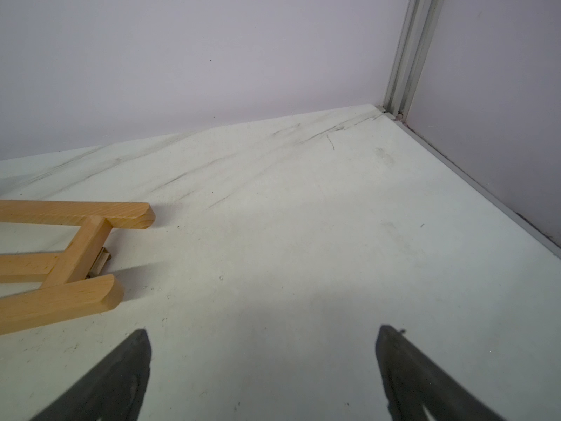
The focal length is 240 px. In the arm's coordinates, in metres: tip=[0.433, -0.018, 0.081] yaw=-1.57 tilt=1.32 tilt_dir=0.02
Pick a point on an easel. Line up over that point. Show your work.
Easel: at (71, 295)
Spot straight below the gripper: (268, 390)
Offset right in the image ~ -0.125 m
Offset up in the image ~ 0.039 m
Image right, in the arm's axes = (cos(yaw), sin(yaw)) = (cos(-1.57), sin(-1.57)) = (0.001, -1.000)
Image up, in the arm's axes = (-sin(yaw), cos(yaw)) = (1.000, 0.001)
Move = offset right * image right + offset up * image up = -0.125 * (0.001, -1.000) + 0.039 * (1.000, 0.001) = (0.039, 0.125) m
Target = tip + move = (0.433, -0.018) + (0.039, 0.125) = (0.472, 0.107) m
Length of the move = sqrt(0.039**2 + 0.125**2) = 0.131 m
Lined up before moving (within 0.02 m)? 0.131 >= 0.02, so no
